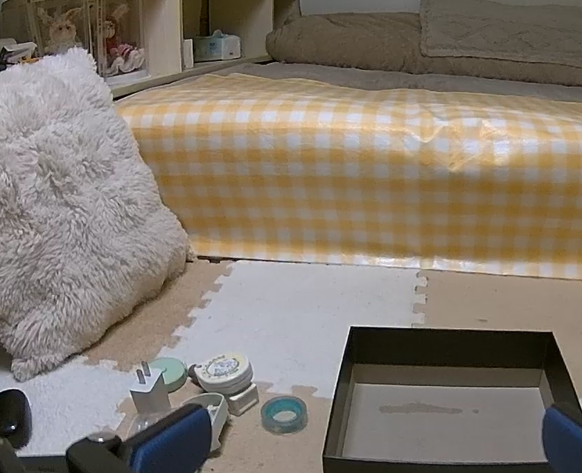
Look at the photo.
> the depth at the spot at pixel column 532, row 234 (centimeters)? Use a full sentence.
The spot at pixel column 532, row 234 has a depth from the camera of 66.4 cm.
> For the log: distance between the spot at pixel column 1, row 99 and the spot at pixel column 125, row 61 (centimeters)? Use a full sentence.
Taking depth into account, the spot at pixel column 1, row 99 and the spot at pixel column 125, row 61 are 55.9 cm apart.
> Compute the depth of the spot at pixel column 125, row 61 in camera coordinates. Give it in centimeters. Use a full sentence.
The distance between the lens and the spot at pixel column 125, row 61 is 106.7 cm.
